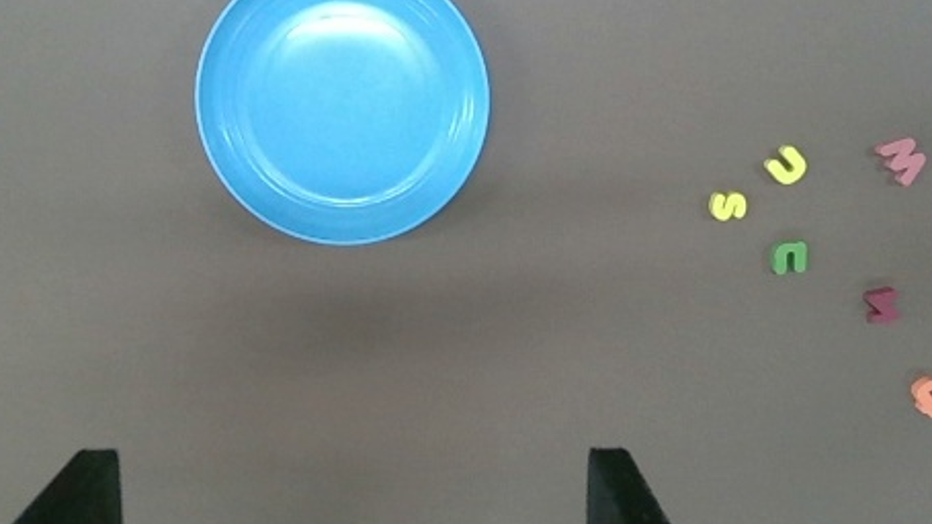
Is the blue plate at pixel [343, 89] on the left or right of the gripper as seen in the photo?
Left
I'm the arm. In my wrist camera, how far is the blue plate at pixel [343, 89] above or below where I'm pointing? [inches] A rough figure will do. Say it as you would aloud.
Three inches up
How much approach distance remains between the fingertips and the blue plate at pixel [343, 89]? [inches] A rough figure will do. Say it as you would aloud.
Sixteen inches
